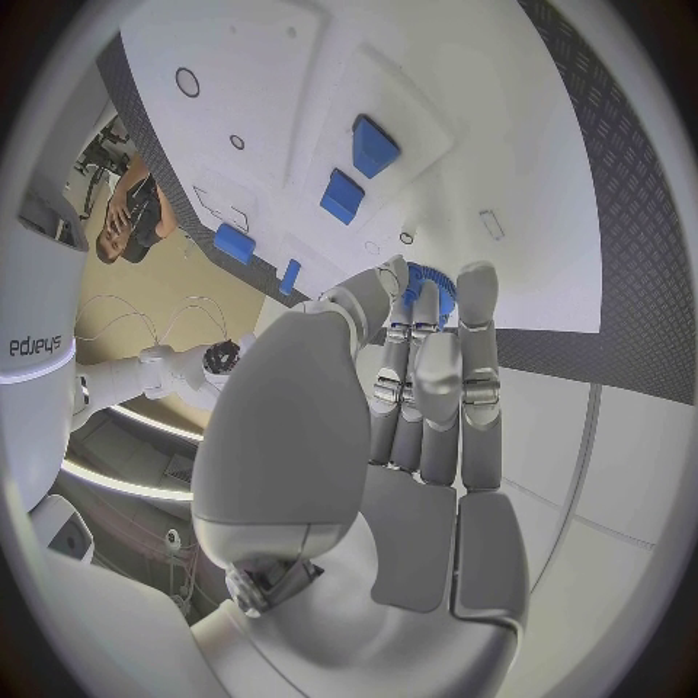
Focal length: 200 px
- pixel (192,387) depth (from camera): 0.295 meters.
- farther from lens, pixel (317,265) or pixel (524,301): Pixel (317,265).
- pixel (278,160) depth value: 0.108 meters.
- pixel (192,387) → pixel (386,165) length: 0.405 meters.
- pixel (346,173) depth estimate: 0.100 meters.
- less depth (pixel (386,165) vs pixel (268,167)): Pixel (386,165).
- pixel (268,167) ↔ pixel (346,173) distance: 0.068 meters.
